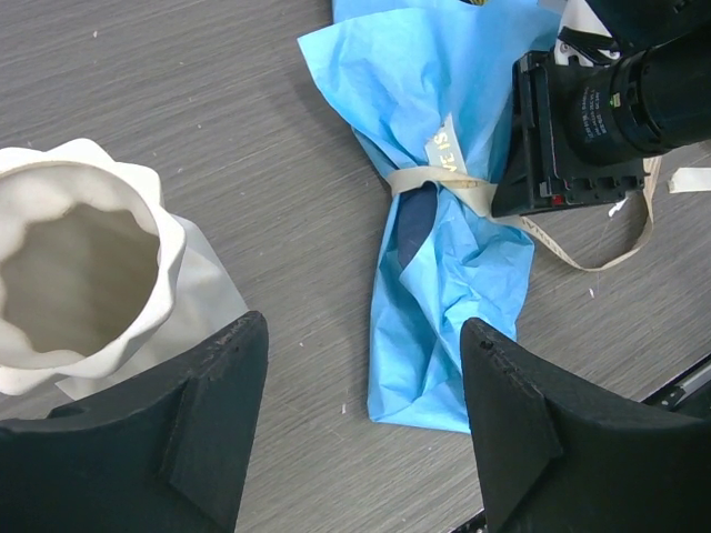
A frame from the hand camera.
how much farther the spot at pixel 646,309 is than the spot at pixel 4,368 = 28.9 centimetres
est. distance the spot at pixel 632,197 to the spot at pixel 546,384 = 42.4 centimetres
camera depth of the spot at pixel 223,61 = 42.2 centimetres
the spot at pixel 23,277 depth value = 15.5 centimetres
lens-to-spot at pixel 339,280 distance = 38.4 centimetres
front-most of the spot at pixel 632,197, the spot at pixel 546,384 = the spot at pixel 546,384
